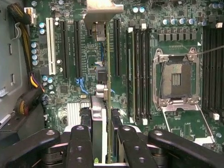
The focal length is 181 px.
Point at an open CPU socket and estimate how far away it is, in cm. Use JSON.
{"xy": [176, 79], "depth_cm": 28.9}
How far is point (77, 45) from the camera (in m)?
0.280
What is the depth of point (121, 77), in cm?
28.8
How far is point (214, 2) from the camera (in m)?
0.281
